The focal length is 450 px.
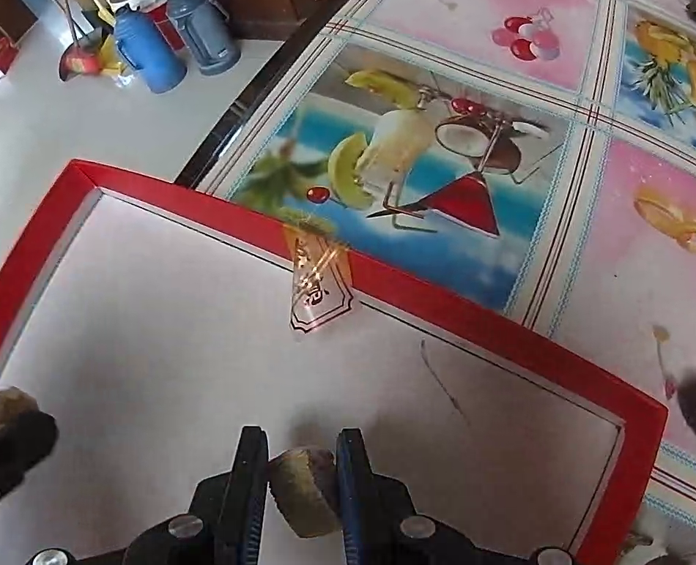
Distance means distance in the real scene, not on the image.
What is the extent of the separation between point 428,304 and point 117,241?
14.4 cm

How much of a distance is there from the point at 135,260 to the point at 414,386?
0.129 metres

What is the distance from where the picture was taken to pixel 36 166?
4.826ft

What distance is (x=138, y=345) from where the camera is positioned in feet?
0.546

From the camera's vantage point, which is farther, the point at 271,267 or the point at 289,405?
the point at 271,267

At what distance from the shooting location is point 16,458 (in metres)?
0.107

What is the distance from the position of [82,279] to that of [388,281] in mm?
144

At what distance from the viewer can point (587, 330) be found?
154mm

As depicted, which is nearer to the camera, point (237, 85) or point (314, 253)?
point (314, 253)

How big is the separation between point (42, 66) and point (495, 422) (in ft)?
9.161

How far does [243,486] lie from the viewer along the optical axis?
0.289 ft

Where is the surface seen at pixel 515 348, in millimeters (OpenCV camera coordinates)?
(50, 19, 127)

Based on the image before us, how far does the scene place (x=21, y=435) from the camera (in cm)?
11.3

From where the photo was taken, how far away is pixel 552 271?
0.543 ft

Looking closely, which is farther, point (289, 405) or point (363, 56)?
point (363, 56)

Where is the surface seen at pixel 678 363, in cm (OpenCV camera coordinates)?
(13.1, 2.8, 14.1)

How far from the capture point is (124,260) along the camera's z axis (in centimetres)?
18.5

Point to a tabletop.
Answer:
(695, 180)
